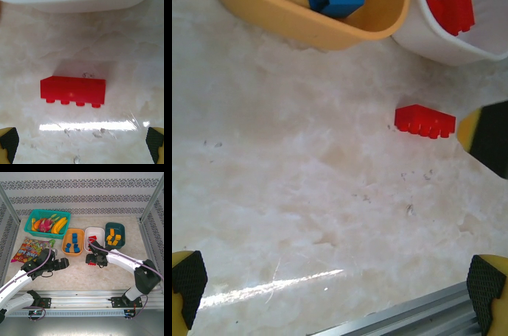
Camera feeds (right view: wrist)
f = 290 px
the red brick near x=425, y=121 separation from fingertips (millimetres) = 242
